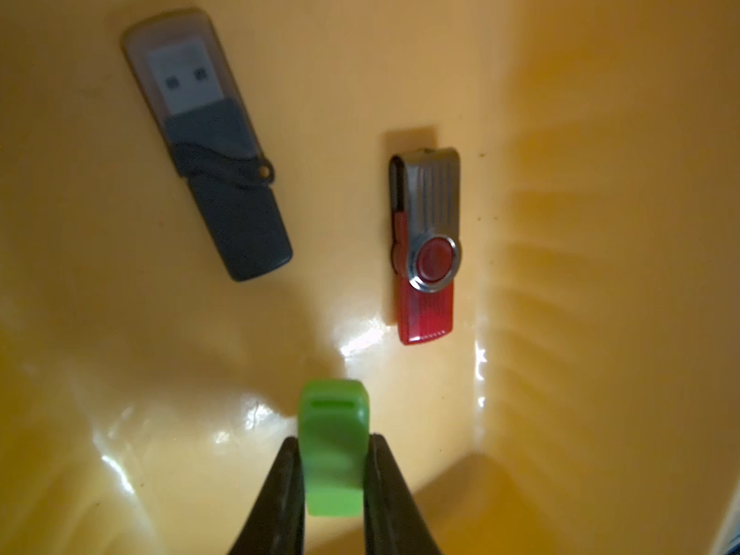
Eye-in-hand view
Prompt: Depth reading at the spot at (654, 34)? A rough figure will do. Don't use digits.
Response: three inches

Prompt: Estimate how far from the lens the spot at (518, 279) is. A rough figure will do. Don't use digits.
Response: four inches

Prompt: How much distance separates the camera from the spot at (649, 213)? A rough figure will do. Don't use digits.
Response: three inches

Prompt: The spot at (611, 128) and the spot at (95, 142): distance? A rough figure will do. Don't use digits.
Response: five inches

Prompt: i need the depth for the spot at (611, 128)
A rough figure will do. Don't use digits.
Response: three inches

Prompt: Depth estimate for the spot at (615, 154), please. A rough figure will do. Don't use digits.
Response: three inches

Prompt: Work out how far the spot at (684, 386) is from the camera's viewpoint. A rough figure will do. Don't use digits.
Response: three inches

